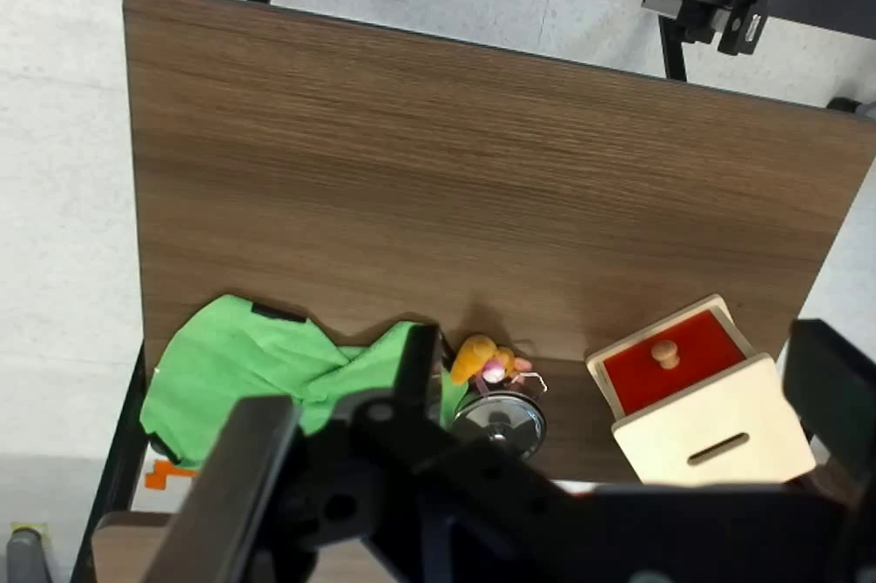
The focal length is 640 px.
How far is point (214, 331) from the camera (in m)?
0.62
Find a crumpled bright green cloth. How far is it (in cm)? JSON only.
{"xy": [239, 362], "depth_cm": 63.9}
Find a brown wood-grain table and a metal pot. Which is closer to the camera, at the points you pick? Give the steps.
Brown wood-grain table: at (508, 179), depth ≈ 55.6 cm
Metal pot: at (517, 423), depth ≈ 66.9 cm
Depths: 55.6 < 66.9
Closer: brown wood-grain table
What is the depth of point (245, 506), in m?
0.09
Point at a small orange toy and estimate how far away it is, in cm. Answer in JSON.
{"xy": [474, 358], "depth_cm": 62.3}
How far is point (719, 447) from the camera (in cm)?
58.6
